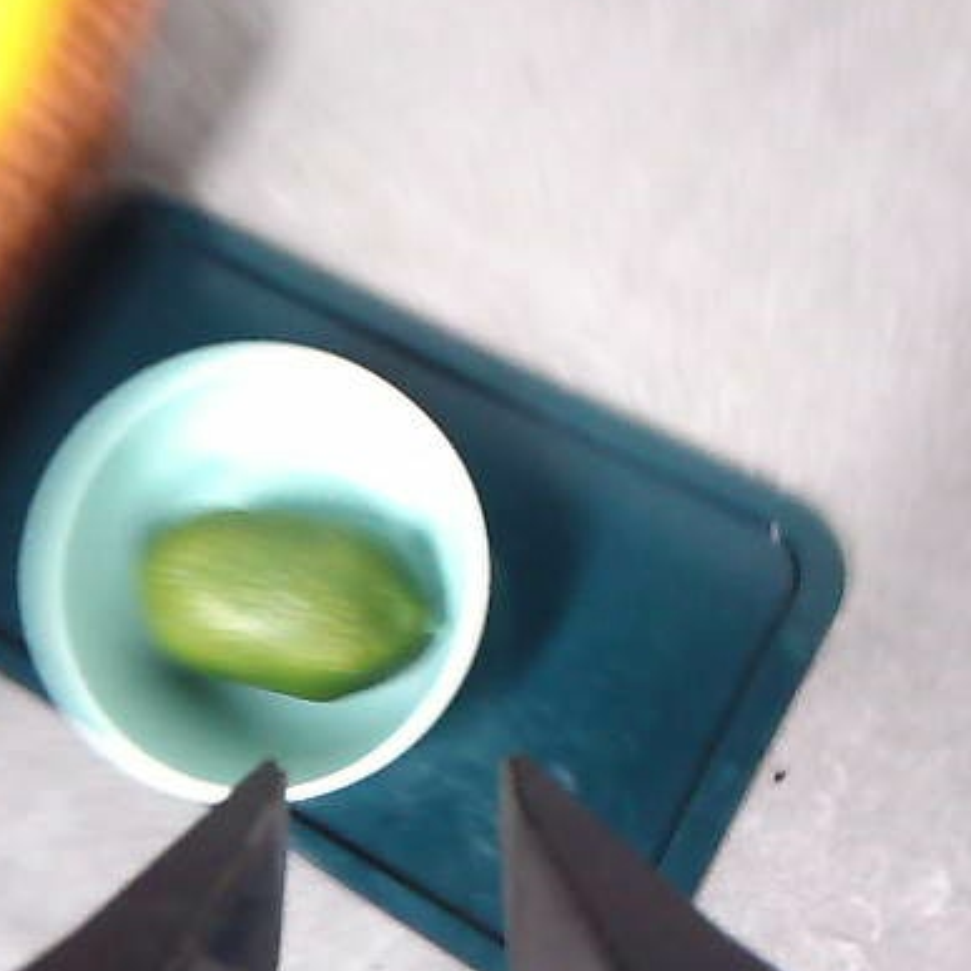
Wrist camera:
Along the approach axis, how far is the pale teal bowl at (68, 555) ahead of the jaws? A rough figure will do. Reply in plain English.
=> 177mm more.
Would the avocado remain out ahead of the end effector after it moves 100mm forward?
=> Yes
Is the pale teal bowl to the gripper's left or to its right? Reply in plain English.
=> Left, I think.
